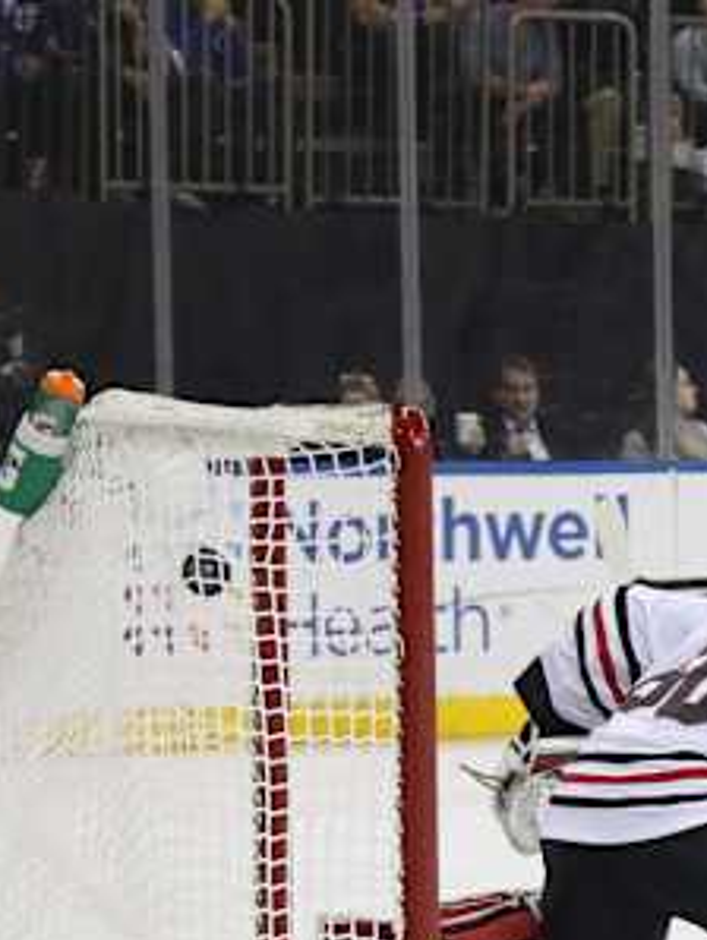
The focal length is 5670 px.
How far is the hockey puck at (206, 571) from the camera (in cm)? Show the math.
Endpoints: (205, 545), (205, 598)
Actual size: about 5.5 cm
Apparent size = 598 - 545 = 53 px
Depth = focal length * actual size / apparent size = 5670 * 5.5 / 53 = 588.4 cm
